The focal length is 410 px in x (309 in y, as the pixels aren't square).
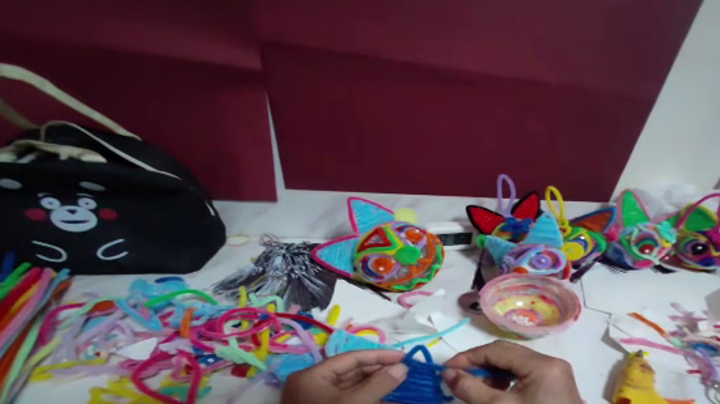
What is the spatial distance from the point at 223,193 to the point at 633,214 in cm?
58.1

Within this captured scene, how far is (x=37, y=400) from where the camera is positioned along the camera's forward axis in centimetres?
35.2

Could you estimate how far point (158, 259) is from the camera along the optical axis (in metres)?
0.57

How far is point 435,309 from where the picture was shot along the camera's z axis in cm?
43.4

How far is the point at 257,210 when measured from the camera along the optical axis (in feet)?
2.28

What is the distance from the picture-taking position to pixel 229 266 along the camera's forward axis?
59.2cm

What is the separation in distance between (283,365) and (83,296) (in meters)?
0.26

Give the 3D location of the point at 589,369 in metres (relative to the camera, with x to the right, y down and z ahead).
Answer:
(0.225, 0.214, 0.335)

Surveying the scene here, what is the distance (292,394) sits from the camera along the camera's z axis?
0.799ft

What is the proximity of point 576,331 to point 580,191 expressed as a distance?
1.062ft

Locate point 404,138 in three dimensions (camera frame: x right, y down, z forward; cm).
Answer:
(6.7, -11.5, 64.1)

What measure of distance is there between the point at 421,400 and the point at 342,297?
0.23 metres

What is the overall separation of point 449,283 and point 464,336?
0.13m

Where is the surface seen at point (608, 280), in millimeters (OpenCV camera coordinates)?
(344, 133, 506)

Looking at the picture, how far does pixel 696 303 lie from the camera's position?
0.43m

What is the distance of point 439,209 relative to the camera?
2.048 ft

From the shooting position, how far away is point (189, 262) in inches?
22.64

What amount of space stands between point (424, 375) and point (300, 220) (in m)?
0.46
